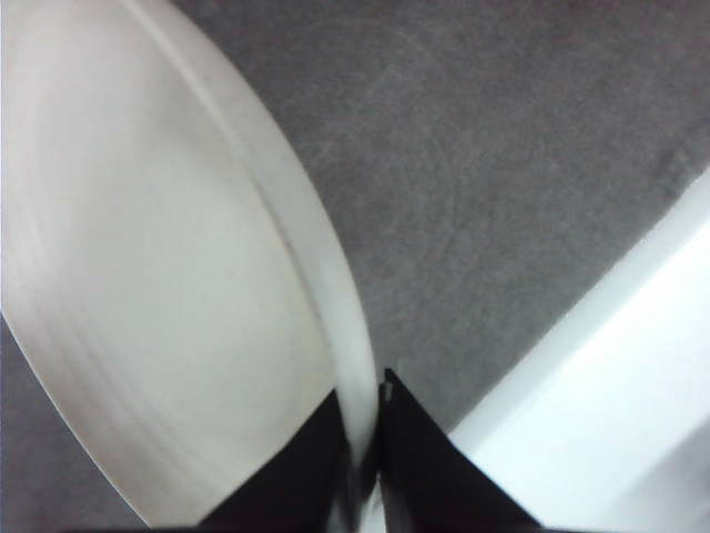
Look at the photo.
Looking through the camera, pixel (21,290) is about 20 cm away.
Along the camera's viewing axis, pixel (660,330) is 25 cm out.
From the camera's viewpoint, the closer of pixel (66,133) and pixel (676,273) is pixel (66,133).
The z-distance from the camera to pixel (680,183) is 24 cm.
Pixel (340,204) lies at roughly 26 cm from the camera.
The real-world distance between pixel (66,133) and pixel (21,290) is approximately 9 cm.
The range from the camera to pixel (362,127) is 25 cm.
